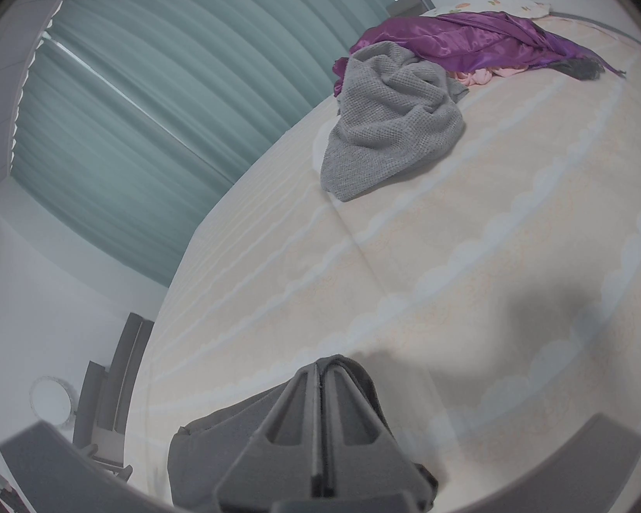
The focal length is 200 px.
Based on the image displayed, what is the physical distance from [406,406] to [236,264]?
33.6cm

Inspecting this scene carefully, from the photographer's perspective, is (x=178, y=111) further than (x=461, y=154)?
Yes

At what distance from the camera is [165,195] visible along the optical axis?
4.453ft

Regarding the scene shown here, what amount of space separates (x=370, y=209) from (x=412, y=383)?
15.2cm

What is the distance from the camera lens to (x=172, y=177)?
4.192 ft

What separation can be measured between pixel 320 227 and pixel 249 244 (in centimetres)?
18.7

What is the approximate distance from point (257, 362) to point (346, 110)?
10.82 inches

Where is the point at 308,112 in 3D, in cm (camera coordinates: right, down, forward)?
(-7.7, -94.7, 115.7)

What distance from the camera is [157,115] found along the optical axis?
0.954 metres

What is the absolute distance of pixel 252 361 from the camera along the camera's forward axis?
185 millimetres

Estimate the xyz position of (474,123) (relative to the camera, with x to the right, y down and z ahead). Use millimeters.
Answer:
(164, -143, 160)

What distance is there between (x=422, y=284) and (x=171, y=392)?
0.451m

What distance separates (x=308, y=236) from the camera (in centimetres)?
23.8

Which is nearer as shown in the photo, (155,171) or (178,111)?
(178,111)

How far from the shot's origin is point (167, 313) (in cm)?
60.0

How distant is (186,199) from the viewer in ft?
4.671

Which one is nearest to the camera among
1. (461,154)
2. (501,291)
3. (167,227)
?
(501,291)

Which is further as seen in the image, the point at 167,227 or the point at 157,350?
the point at 167,227

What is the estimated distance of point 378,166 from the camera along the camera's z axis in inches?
7.18

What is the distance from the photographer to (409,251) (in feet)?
0.460

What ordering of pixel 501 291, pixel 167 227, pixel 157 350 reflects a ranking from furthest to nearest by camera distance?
pixel 167 227
pixel 157 350
pixel 501 291

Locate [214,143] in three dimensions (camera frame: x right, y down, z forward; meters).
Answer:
(-0.728, -0.789, 1.189)

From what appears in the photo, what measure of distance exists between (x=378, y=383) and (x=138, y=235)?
2.329 metres
